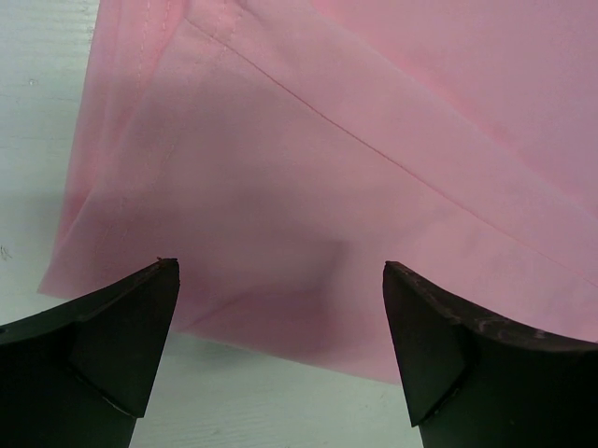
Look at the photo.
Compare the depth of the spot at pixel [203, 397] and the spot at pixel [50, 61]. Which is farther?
the spot at pixel [203, 397]
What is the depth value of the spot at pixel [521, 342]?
around 6.8 cm
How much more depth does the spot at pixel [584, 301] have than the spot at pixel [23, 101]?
around 9.7 cm
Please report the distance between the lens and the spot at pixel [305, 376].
around 21.1 cm
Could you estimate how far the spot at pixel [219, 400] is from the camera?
around 20.5 cm
